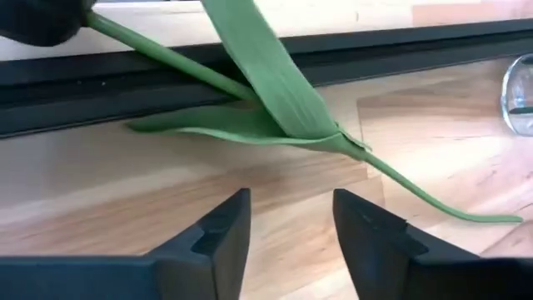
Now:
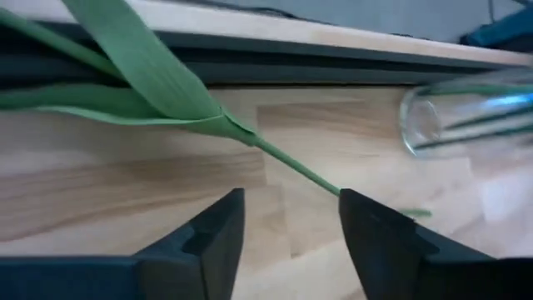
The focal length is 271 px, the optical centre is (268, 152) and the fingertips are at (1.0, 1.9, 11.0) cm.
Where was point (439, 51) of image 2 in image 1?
out of view
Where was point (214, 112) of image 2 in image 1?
[332, 131]
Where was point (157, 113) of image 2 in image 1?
[284, 134]
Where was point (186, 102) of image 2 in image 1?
[310, 123]
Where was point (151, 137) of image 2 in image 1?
[262, 148]
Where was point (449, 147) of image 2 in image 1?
out of view
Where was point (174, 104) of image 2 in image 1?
[300, 125]
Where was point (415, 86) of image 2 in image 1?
[519, 55]
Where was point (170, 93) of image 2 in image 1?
[299, 116]
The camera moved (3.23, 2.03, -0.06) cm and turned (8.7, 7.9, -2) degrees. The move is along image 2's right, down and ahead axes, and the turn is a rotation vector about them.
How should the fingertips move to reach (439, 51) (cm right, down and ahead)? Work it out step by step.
Match in image 1: out of view, so can't triangulate
Estimated depth: about 21.3 cm
Right of the camera: about 13.6 cm
Down from the camera: about -8.1 cm
Offset = (right, down, depth) - fingertips = (13.6, -8.1, 21.3) - (1.0, 1.9, 11.0) = (12.6, -10.0, 10.3) cm
Between the fingers? no
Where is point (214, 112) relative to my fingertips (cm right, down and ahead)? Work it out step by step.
Match in image 1: (332, 131)
Lens distortion: small
Without the rotation = (332, 131) rotated by (-8.7, -7.9, 2) degrees = (293, 174)
Shift in x = 293 - 214 = 79 px
Pixels from centre = 293 - 268 = 25 px
Depth = (focal length * move right - pixels from centre * move ahead) / shift = (271 * 3.23 - 25 * (-0.06)) / 79 = (875.33 - (-1.5)) / 79 = 876.83 / 79 = 11.1 cm
Right of the camera = (x - centre x) * depth / focal length = (214 - 268) * 11.1 / 271 = -2.2 cm
Down from the camera = (y - centre y) * depth / focal length = (112 - 152) * 11.1 / 271 = -1.6 cm
Offset = (right, down, depth) - fingertips = (-2.2, -1.6, 11.1) - (1.0, 1.9, 11.0) = (-3.2, -3.5, 0.1) cm
Between the fingers? no
